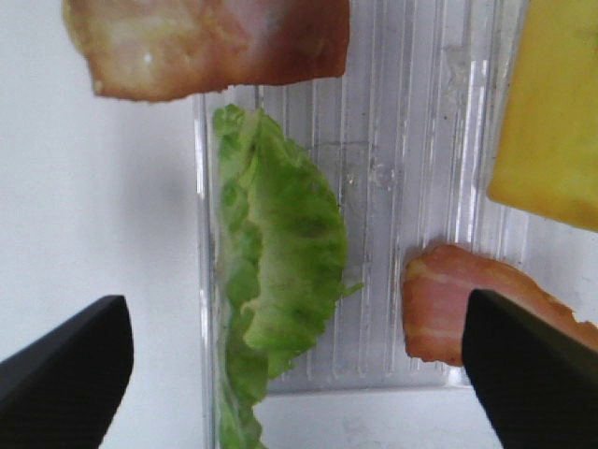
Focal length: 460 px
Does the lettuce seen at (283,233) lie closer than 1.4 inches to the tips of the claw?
No

